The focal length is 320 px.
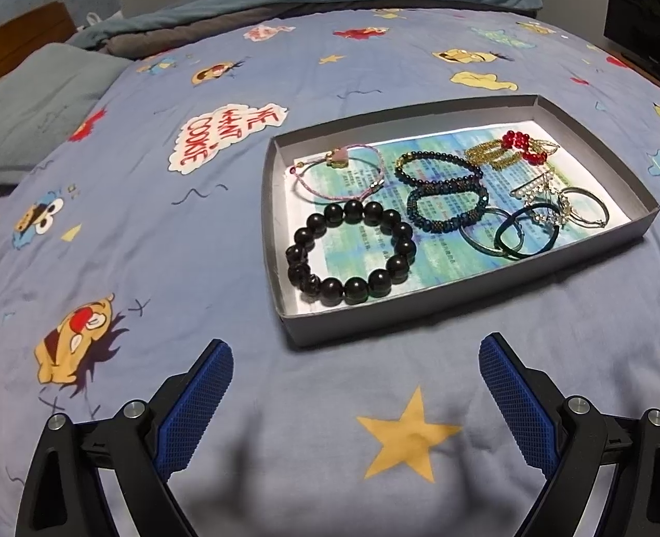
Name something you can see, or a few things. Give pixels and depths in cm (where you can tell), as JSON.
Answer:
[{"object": "black bead bracelet", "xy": [351, 252]}, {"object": "shallow grey tray", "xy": [461, 297], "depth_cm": 16.5}, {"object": "pink cord bracelet", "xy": [338, 174]}]

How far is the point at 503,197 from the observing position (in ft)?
0.735

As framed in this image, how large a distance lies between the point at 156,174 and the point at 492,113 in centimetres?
37.8

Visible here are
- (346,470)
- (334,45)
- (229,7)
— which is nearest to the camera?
(346,470)

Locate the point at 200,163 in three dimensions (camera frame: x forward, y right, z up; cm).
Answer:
(31.5, -14.2, 11.2)

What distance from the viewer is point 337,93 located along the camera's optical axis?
375 millimetres

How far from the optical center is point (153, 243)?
25.5cm

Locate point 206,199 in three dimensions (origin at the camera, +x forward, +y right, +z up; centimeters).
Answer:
(27.6, -11.5, 6.2)

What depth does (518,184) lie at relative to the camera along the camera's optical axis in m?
0.230

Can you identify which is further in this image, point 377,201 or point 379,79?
point 379,79

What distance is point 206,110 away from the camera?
410 mm

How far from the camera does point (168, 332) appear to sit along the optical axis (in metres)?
0.198

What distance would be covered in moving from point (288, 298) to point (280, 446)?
3.33 inches

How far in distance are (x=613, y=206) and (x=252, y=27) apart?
3.335ft

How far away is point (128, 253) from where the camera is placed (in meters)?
0.252

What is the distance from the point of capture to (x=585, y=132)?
0.697 feet

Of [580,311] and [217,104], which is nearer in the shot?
[580,311]

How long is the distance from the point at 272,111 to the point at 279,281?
10.88 inches
